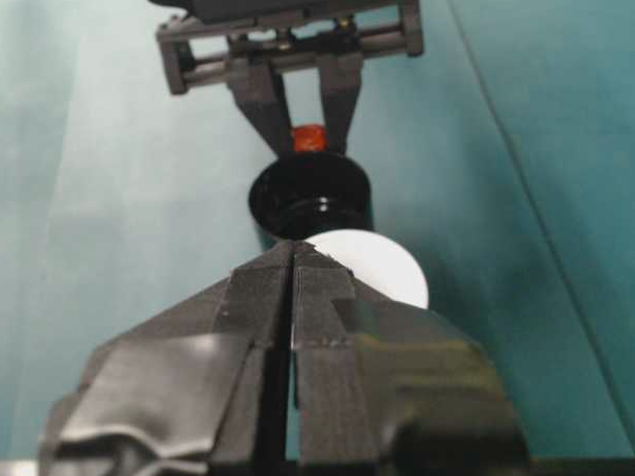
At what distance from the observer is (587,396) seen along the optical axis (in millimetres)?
343

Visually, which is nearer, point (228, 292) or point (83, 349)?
point (228, 292)

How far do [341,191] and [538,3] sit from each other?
0.298 m

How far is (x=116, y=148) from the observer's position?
0.521 meters

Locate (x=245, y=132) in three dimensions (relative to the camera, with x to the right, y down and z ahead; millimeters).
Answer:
(-56, -82, 513)

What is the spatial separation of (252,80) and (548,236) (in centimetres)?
21.0

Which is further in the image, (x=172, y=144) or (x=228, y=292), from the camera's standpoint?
(x=172, y=144)

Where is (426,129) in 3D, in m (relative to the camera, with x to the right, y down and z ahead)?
(0.082, -0.081, 0.489)

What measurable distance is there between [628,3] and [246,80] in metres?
0.389

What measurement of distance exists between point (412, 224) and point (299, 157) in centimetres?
9.0

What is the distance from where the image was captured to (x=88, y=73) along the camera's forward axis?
0.591 meters

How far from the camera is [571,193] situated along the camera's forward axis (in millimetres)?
434

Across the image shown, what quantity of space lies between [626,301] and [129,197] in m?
0.344

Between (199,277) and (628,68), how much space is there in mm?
365

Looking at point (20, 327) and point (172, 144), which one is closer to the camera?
point (20, 327)

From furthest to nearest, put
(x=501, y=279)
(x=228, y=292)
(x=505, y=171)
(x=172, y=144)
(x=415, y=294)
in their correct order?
(x=172, y=144) → (x=505, y=171) → (x=501, y=279) → (x=415, y=294) → (x=228, y=292)

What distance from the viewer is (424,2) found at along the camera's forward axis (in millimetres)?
594

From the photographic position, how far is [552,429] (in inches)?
13.12

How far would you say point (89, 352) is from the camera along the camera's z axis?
0.402 m

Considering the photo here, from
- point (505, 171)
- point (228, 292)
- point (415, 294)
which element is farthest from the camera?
point (505, 171)

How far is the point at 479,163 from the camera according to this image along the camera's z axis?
0.461 m

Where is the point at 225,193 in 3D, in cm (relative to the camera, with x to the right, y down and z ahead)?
(-6.6, -3.2, 47.4)

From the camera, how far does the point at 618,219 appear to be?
1.363ft
